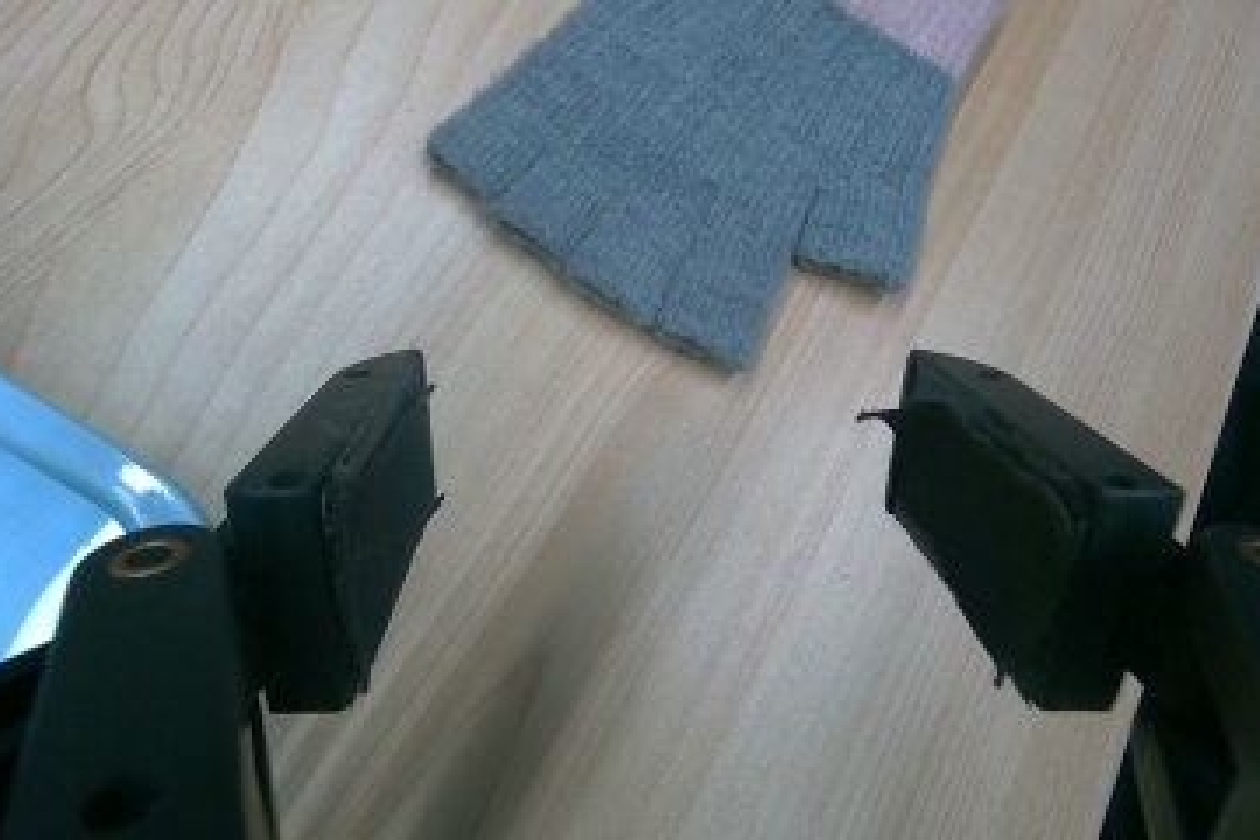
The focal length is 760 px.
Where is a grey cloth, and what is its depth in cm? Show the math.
Pixel: (698, 148)
Edge pixels: (540, 43), (909, 272)
Size in the image = √((909 − 540)² + (272 − 43)²) = 434 px
True size ≈ 11.2 cm
Distance = focal length × true size / size in the image = 760 × 11.2 / 434 = 19.6 cm
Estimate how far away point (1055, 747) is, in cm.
16.7
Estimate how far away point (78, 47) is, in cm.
18.0
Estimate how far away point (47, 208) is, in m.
0.17
